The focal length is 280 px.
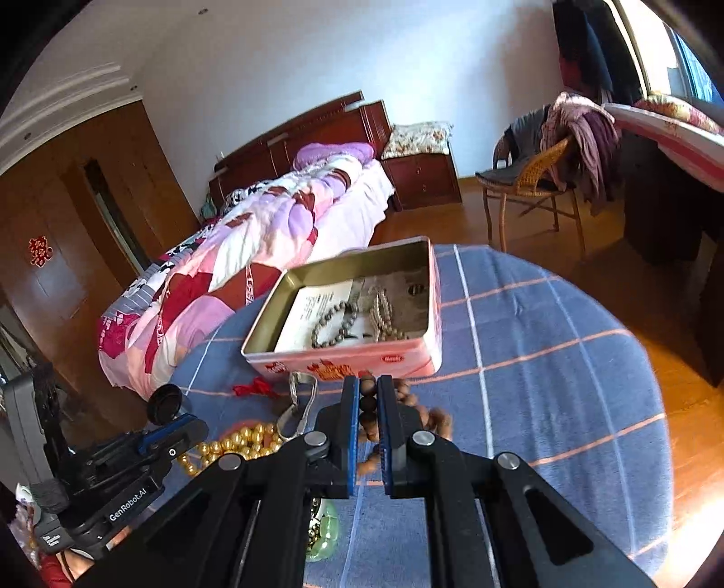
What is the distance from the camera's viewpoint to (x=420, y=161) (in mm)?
1782

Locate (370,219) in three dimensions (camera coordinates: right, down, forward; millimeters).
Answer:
(29, -527, 1538)

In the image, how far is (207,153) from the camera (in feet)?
7.95

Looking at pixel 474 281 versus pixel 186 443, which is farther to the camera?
pixel 474 281

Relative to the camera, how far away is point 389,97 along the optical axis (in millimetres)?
1765

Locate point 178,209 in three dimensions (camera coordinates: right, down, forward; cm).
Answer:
(-236.2, -129.7, 277.3)

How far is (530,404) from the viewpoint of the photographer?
17.0cm

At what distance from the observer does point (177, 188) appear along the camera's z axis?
273.6 cm

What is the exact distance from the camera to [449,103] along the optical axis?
5.528 ft

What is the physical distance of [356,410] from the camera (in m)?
0.10

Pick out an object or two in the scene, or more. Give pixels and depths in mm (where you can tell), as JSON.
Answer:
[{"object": "red cord", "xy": [254, 389]}, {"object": "brown wooden bead strand", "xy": [368, 403]}, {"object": "pearl strand", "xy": [385, 317]}, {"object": "dark bead bracelet", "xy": [333, 324]}, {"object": "open pink tin", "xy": [421, 358], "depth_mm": 215}, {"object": "gold beads", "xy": [235, 441], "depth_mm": 215}]

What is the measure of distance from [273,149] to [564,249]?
2.42 metres

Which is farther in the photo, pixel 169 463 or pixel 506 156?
pixel 506 156

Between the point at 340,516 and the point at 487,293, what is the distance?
9.68 inches

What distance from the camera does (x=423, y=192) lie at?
194.3cm

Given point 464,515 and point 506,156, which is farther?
point 506,156

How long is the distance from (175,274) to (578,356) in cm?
114.2

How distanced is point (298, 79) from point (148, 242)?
2343 mm
